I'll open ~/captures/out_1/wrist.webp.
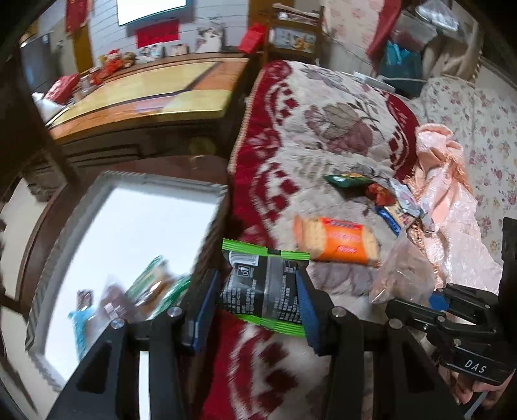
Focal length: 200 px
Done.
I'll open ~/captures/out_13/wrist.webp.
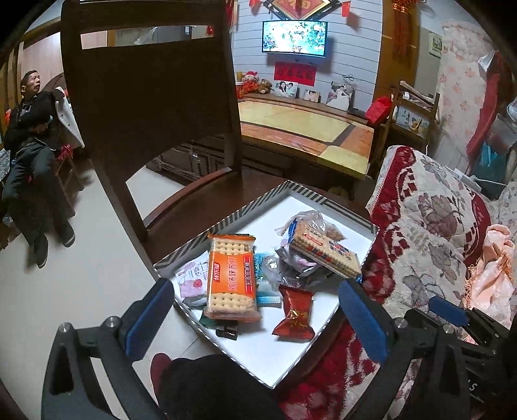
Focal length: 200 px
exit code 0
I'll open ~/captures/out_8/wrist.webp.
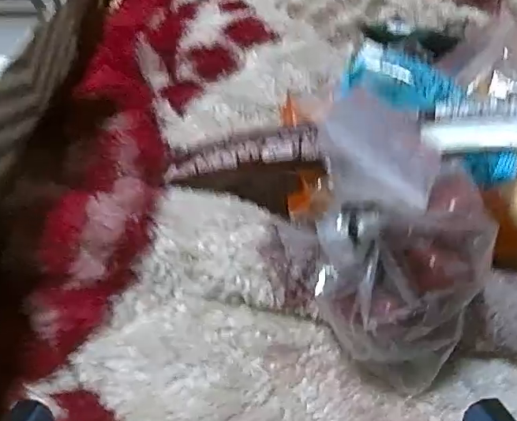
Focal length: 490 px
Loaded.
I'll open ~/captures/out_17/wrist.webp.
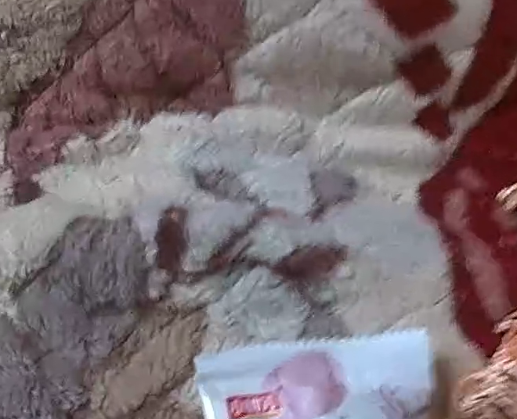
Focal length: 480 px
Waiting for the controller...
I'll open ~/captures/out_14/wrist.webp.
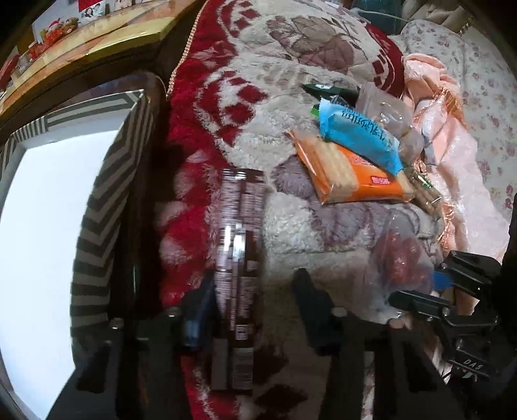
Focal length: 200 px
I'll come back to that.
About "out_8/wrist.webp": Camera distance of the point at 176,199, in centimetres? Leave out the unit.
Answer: 17.1
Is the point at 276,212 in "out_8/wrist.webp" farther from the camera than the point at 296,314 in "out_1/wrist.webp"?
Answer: Yes.
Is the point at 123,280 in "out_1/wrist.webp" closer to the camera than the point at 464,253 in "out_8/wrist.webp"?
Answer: No.
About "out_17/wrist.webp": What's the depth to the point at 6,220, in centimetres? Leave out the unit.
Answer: 16.1
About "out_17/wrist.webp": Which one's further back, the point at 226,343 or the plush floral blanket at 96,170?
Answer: plush floral blanket at 96,170
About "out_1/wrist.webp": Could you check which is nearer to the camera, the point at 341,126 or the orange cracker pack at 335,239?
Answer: orange cracker pack at 335,239
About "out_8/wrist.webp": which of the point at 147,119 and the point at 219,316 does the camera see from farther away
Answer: point at 147,119
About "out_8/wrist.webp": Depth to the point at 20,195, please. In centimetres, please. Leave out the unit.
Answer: 17.8
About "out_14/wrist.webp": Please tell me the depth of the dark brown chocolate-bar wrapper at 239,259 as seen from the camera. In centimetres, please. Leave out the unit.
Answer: 10.4
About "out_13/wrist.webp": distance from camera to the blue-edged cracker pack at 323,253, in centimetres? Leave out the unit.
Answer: 23.9
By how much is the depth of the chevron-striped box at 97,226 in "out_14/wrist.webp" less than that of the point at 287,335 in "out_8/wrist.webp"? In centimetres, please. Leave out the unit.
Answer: 8.0
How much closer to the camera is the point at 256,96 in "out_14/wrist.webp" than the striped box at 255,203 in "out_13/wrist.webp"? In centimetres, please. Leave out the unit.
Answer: 20.5
